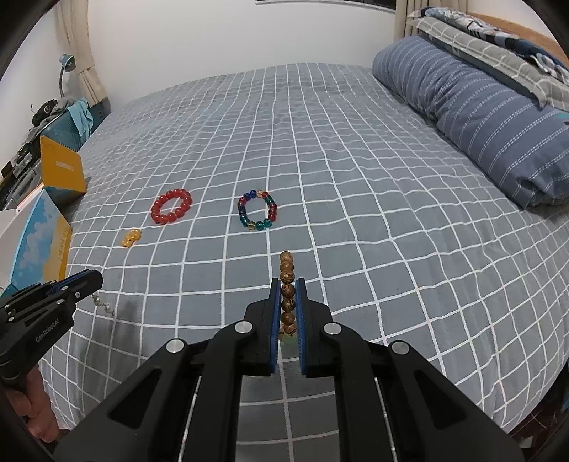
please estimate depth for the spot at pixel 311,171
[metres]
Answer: 0.333
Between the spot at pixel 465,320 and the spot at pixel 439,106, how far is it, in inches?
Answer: 21.2
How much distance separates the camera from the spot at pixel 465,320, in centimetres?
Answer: 16.0
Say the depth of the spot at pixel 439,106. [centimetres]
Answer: 41.2
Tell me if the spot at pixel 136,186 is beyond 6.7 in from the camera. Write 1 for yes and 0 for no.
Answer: 1
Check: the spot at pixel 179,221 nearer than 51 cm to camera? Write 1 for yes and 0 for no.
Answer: 1
